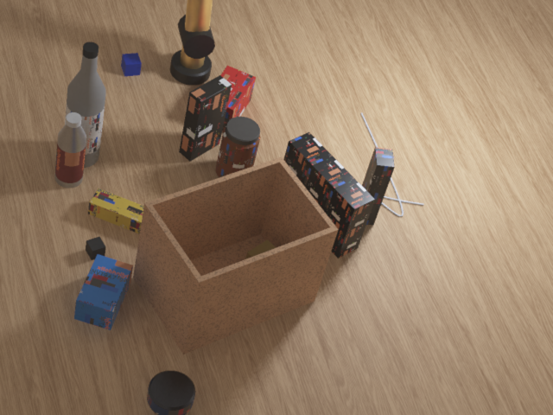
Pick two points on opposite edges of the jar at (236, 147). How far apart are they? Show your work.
Physical size ≈ 7.5 cm
Edge pixels: (220, 144), (255, 152)
Size in the image = √((255 - 220)² + (152 - 144)²) = 36 px
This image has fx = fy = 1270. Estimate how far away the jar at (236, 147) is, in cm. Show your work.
Distance = focal length · physical size / size in the image = 1270 · 7.5 / 36 = 264.6 cm
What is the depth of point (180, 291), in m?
2.292
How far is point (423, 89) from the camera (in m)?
2.990
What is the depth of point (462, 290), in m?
2.599
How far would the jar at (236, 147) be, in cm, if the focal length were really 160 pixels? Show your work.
Distance = focal length · physical size / size in the image = 160 · 7.5 / 36 = 33.3 cm
